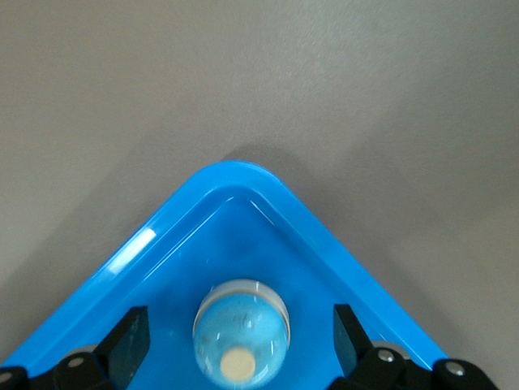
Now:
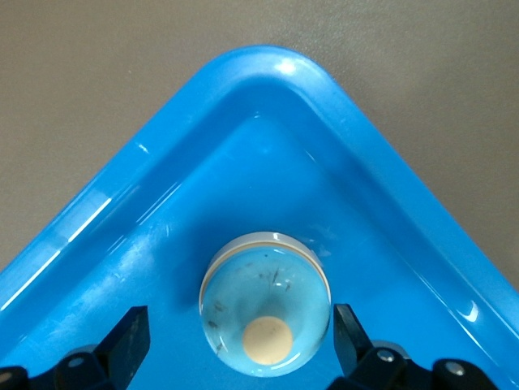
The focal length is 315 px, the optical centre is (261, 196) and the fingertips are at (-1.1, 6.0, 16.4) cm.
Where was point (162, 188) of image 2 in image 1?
[169, 247]
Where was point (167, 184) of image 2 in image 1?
[173, 244]
